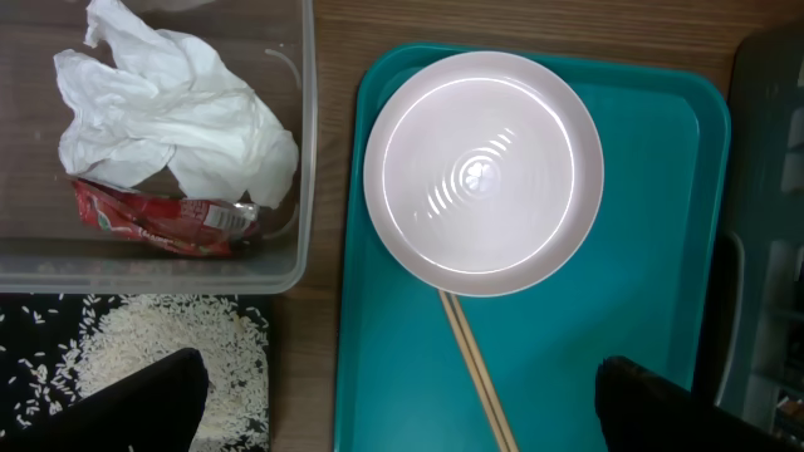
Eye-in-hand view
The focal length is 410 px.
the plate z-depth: 32.7 cm.
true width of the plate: 18.6 cm.
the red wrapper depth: 30.3 cm.
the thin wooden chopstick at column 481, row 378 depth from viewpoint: 34.9 cm.
